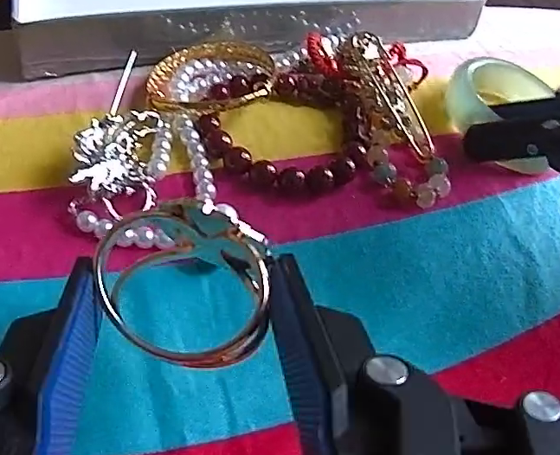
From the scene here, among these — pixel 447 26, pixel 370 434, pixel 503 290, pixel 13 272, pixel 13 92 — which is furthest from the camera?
pixel 447 26

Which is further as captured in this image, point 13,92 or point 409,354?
point 13,92

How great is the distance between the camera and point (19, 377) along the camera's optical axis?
2.96 inches

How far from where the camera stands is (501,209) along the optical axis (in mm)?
232

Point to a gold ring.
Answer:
(189, 294)

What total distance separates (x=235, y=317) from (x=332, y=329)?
0.086 m

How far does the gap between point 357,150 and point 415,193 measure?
0.032 m

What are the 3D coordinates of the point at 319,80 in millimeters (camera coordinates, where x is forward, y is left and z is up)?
(254, -20, 71)

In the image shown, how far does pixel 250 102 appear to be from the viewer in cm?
23.3

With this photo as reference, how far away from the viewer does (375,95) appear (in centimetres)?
24.3

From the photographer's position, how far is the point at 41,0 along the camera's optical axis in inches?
10.96

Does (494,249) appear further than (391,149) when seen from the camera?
No

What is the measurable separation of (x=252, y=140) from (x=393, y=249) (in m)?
0.079

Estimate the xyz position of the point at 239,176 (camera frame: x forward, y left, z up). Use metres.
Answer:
(0.218, 0.017, 0.021)

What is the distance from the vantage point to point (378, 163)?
0.231 m

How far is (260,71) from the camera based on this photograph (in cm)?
25.3

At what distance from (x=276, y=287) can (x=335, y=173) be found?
0.114 meters

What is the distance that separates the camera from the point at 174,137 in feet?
0.734
